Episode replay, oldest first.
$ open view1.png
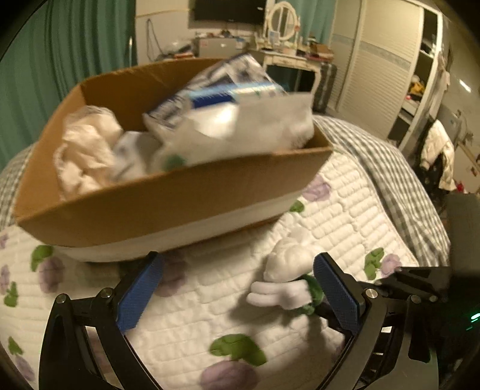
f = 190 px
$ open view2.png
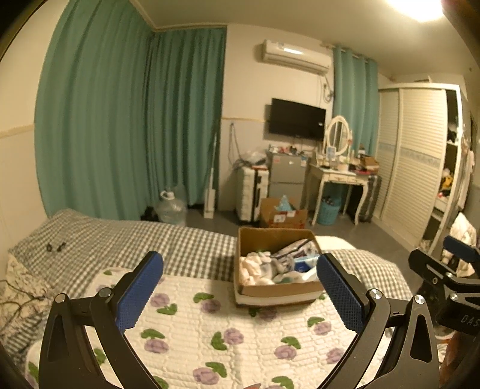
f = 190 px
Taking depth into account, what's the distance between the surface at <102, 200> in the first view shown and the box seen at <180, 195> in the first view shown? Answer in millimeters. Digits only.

38

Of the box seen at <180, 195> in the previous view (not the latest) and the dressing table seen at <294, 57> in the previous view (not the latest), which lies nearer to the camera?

box

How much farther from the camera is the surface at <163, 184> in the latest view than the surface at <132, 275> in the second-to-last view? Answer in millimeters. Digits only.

2107

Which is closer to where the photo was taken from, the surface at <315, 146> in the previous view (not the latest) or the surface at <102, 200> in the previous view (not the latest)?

surface at <102, 200> in the previous view (not the latest)

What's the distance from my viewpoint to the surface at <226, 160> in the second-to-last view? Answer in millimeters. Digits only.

81

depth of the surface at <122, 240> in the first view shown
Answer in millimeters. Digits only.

98

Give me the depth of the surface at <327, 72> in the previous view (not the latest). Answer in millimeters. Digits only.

1548

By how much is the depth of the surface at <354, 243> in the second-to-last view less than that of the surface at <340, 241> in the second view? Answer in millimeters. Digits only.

552

